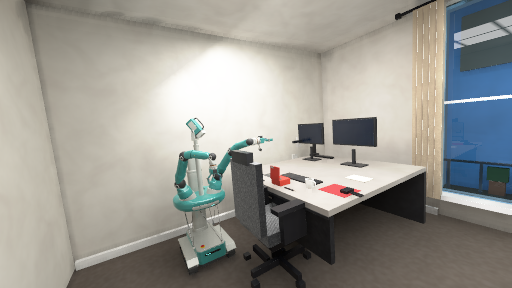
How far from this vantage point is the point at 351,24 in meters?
2.787

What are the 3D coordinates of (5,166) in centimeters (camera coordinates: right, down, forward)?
(-161.3, 14.5, 125.6)

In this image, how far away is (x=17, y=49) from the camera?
1.589 meters

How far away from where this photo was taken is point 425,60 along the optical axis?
2353 mm

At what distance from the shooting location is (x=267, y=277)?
5.847ft

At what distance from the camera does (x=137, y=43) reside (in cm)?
230.7

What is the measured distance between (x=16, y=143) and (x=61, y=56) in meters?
1.081

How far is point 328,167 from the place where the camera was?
262.8cm

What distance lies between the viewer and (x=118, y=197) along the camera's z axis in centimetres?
228.2

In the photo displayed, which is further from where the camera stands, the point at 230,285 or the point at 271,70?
the point at 271,70

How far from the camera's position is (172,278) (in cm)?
186.0

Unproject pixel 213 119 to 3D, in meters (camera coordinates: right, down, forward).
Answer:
(-0.617, -0.356, 2.832)

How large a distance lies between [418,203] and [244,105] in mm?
2627

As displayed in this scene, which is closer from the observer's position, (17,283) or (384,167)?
(17,283)

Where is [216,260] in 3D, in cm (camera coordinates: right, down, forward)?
(-40.1, 118.4, 198.2)

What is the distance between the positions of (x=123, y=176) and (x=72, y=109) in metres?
0.864

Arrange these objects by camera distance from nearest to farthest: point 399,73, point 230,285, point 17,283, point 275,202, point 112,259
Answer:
point 17,283, point 230,285, point 275,202, point 112,259, point 399,73

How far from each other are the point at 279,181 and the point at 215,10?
6.632 ft

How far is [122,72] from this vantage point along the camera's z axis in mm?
2245

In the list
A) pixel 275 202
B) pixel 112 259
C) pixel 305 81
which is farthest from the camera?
pixel 305 81

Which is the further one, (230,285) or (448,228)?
(448,228)

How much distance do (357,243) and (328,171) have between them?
83.5 cm

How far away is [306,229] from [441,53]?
249.8cm
